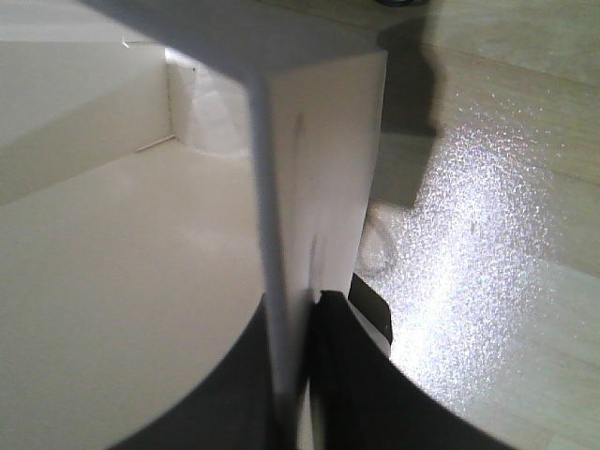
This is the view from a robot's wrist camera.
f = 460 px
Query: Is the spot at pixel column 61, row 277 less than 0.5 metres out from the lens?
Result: Yep.
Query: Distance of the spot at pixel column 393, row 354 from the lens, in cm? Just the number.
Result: 76.2
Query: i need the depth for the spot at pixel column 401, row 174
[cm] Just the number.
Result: 73.3
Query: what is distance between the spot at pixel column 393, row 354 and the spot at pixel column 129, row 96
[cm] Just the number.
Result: 55.9
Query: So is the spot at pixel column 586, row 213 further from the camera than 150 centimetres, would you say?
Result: Nope.
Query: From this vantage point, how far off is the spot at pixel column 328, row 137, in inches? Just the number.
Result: 5.5
